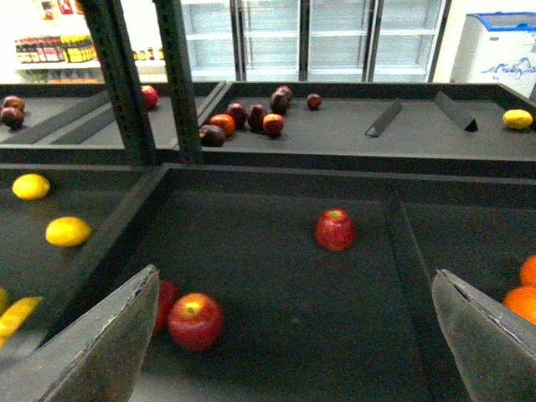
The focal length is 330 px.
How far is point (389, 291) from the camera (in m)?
0.623
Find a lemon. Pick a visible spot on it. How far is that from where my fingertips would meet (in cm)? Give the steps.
Where the fingertips would meet: pixel (294, 280), depth ≈ 10.0 cm
Lemon: pixel (68, 230), depth ≈ 72.9 cm
Ahead = object depth − fingertip depth = 72.9 − 10.0 = 62.9 cm
Right of the fingertips ≈ -44.9 cm
Down from the fingertips ≈ 3.4 cm
Straight-line distance = √(ahead² + right² + down²) = √(62.9² + (-44.9)² + 3.4²) = 77.4 cm
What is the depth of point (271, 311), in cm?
59.7
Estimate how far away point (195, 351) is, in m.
0.523
